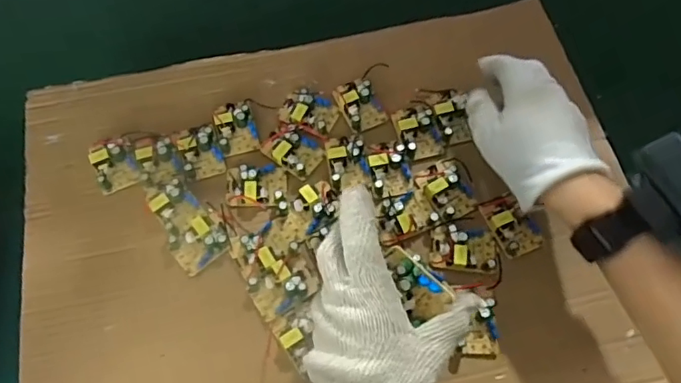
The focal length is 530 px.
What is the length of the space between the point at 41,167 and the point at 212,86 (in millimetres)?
168

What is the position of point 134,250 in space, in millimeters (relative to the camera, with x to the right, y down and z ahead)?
(-168, 48, 425)

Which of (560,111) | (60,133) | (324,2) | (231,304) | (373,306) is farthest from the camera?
(324,2)

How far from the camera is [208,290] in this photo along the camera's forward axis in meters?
0.42

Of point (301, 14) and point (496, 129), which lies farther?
point (301, 14)

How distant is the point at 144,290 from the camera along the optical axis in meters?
0.42

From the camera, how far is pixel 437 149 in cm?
47.3

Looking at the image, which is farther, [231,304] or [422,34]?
[422,34]

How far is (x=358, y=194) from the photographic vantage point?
0.33 metres

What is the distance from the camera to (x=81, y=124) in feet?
1.57

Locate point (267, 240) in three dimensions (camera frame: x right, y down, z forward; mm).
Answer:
(-60, 40, 434)

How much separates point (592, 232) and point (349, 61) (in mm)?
266

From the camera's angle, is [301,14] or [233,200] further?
[301,14]

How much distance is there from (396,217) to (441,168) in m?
0.06

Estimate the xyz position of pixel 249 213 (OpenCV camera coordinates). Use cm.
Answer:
(-7.9, 1.9, 45.5)

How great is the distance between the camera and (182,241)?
430mm

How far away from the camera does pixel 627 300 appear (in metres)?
0.35

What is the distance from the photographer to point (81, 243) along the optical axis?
41.8 cm

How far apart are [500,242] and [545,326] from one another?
7.5 centimetres

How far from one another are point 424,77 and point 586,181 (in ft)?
0.62

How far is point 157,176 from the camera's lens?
452 mm

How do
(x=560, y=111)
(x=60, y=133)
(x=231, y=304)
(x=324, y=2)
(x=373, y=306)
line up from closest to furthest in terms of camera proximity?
(x=373, y=306) < (x=560, y=111) < (x=231, y=304) < (x=60, y=133) < (x=324, y=2)

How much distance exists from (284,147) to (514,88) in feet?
0.62
